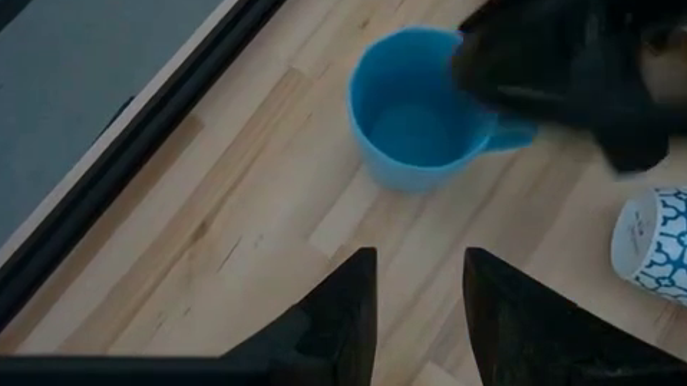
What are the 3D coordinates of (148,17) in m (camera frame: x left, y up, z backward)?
(0.540, 0.489, -1.343)

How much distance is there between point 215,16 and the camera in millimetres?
379

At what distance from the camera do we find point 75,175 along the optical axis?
0.351m

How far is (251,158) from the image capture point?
35.9cm

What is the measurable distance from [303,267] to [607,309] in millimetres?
224

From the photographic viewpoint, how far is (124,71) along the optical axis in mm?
1311

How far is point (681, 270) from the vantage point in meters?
0.263

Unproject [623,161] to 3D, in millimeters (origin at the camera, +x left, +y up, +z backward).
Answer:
(-114, 13, -179)

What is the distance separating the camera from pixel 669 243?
0.863 feet

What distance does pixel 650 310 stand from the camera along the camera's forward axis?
31.9cm

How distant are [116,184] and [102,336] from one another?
10.7 cm

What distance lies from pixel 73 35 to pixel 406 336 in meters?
1.393

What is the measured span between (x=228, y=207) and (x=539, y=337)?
308 millimetres

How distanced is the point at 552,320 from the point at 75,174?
364 millimetres

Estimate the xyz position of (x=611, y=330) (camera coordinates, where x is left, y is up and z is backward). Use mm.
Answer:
(-39, -20, -64)

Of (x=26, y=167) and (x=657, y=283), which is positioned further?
(x=26, y=167)

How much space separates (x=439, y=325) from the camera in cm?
32.6

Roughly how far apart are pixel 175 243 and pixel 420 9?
26.6 centimetres

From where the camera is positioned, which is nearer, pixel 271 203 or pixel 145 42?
pixel 271 203

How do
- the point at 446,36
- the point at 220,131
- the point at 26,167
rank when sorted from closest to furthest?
the point at 446,36 → the point at 220,131 → the point at 26,167

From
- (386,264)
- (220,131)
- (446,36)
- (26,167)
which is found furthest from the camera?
(26,167)

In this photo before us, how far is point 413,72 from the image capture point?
1.013ft

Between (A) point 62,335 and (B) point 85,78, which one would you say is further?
(B) point 85,78
